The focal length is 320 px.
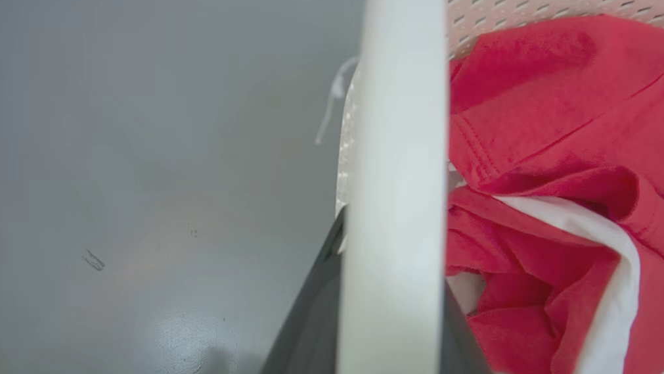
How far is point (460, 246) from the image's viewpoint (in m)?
0.157

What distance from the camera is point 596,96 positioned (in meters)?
0.121

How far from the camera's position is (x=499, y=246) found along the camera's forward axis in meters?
0.155

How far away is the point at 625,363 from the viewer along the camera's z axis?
0.124 m

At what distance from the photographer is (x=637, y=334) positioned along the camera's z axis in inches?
4.94

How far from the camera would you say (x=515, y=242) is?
14.9cm

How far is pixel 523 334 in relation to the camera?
0.487ft
